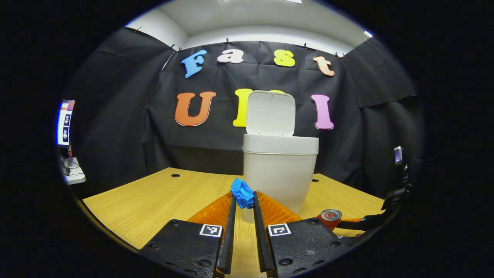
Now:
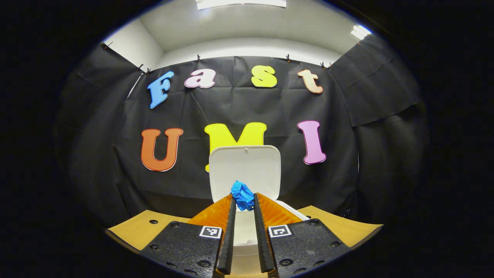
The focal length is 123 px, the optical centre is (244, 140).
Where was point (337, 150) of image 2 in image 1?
[345, 125]
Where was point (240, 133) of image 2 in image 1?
hidden
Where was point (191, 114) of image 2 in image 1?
[223, 81]
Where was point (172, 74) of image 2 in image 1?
[205, 52]
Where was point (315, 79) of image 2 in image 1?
[328, 65]
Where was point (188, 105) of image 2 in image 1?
[221, 75]
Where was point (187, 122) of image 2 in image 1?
[220, 87]
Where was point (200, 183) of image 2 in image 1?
[227, 136]
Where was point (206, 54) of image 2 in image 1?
[232, 38]
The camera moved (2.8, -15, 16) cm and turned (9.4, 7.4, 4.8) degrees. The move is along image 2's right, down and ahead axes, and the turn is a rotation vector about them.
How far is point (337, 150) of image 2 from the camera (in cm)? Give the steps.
Match in image 1: (345, 125)
Lens distortion: too large to triangulate
Estimated depth ≈ 63.6 cm
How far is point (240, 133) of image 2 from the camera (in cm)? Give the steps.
Match in image 1: hidden, so can't triangulate
Estimated depth ≈ 67.7 cm
